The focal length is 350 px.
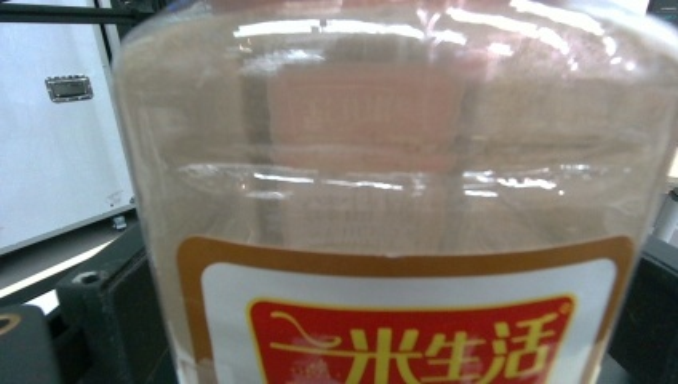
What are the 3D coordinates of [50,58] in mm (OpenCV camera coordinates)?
(-1182, -552, 1417)

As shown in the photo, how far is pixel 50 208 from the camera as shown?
1.552 meters

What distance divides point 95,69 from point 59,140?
347 millimetres

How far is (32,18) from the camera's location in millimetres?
831

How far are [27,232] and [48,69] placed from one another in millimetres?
710

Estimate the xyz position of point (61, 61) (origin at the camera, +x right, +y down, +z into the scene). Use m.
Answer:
(-1.159, -0.550, 1.444)

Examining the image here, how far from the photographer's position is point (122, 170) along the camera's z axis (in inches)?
68.47

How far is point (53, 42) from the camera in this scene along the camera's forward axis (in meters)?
1.416

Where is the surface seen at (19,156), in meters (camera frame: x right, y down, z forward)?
(-1.308, -0.150, 1.418)

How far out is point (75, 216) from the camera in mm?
1641

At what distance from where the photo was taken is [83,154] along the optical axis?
62.63 inches

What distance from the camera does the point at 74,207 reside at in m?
1.626

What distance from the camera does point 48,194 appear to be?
1.529 meters

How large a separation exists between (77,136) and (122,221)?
467 mm

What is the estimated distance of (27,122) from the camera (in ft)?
4.628
